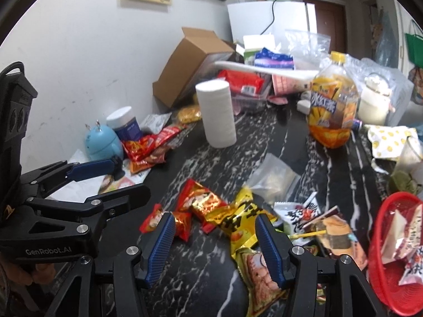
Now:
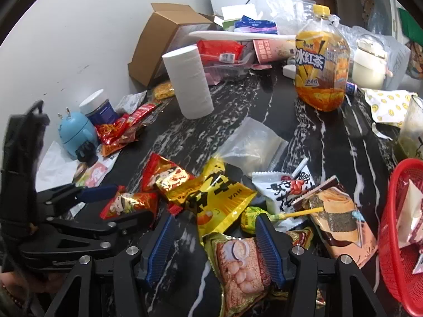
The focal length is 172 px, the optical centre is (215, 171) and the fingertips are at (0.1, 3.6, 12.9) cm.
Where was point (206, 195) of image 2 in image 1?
[240, 218]
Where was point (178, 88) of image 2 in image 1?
[207, 120]
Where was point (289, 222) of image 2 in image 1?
[300, 241]
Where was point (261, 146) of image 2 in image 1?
[281, 181]
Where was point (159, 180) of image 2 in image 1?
[195, 202]
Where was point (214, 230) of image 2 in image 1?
[242, 246]
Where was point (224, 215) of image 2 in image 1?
[251, 234]
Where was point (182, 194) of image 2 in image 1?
[218, 216]
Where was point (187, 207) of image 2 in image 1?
[221, 227]
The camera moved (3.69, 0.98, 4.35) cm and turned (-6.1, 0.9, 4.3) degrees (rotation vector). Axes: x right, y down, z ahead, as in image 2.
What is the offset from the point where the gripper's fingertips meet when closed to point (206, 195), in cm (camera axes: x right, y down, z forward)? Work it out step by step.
Same point in image 1: (240, 218)
Lens distortion: small
Corrected for the turn = (240, 218) rotated by (6.1, -0.9, -4.3) degrees = (239, 197)
Shift in x = 239 - 206 = 33 px
Pixels from centre = 239 - 215 = 24 px
Depth = (focal length · move right - pixels from centre · move ahead) / shift = (172 · 3.69 - 24 · 4.35) / 33 = (634.68 - 104.4) / 33 = 530.28 / 33 = 16.1 cm
Right of the camera = (x - centre x) · depth / focal length = (206 - 215) · 16.1 / 172 = -0.8 cm
Down from the camera = (y - centre y) · depth / focal length = (195 - 171) · 16.1 / 172 = 2.2 cm
From the fingertips = (right, down, depth) - fingertips = (-0.8, 2.2, 16.1) - (0.1, 3.6, 12.9) = (-0.9, -1.4, 3.2) cm
Between the fingers? no
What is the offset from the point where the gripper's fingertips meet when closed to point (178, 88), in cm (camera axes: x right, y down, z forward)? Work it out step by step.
Same point in image 1: (207, 120)
Lens distortion: too large to triangulate
Depth ≈ 27.3 cm
Right of the camera ≈ -6.5 cm
Down from the camera ≈ -14.5 cm
From the fingertips = (right, down, depth) - fingertips = (-6.5, -14.5, 27.3) - (0.1, 3.6, 12.9) = (-6.6, -18.1, 14.4) cm
Between the fingers? no
